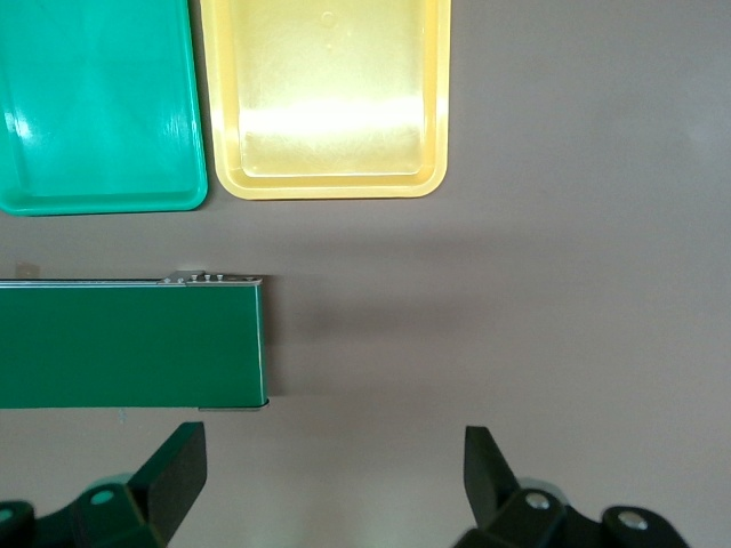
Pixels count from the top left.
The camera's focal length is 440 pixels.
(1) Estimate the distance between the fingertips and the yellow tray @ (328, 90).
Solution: 44.1 cm
